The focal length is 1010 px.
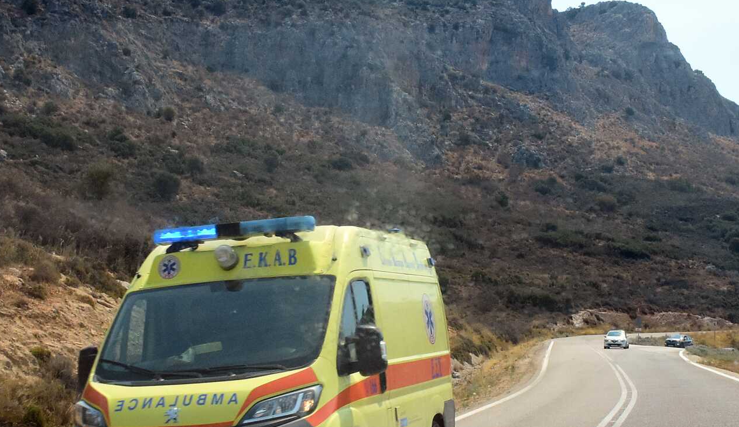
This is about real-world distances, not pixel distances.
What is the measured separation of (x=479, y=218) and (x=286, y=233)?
214ft

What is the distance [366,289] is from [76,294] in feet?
41.4

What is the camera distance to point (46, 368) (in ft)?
54.0

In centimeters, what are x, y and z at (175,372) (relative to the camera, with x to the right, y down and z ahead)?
(-142, 118, 769)

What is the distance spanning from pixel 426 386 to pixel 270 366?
293cm

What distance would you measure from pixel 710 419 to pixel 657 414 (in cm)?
168

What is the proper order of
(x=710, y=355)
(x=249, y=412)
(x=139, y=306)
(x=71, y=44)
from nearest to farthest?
(x=249, y=412)
(x=139, y=306)
(x=710, y=355)
(x=71, y=44)

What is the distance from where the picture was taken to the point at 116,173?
4683 centimetres

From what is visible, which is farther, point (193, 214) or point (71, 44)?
point (71, 44)

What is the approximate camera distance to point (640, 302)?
71485 mm

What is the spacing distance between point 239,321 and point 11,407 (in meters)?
6.84

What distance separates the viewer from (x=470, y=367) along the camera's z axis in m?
34.9

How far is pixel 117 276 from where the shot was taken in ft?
74.7

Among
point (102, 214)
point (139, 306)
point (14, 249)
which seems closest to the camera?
point (139, 306)

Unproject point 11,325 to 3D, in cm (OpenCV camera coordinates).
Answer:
(-583, 186, 1746)

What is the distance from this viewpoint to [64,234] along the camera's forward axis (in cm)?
2357

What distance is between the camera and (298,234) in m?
8.53

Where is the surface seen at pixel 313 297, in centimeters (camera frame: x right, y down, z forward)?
(-43, 67, 809)

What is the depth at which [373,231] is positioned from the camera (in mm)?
9571

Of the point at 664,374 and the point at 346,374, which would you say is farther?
the point at 664,374

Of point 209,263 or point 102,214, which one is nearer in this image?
point 209,263

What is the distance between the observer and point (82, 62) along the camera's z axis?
7460 centimetres

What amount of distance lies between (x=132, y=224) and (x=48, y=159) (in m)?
20.7
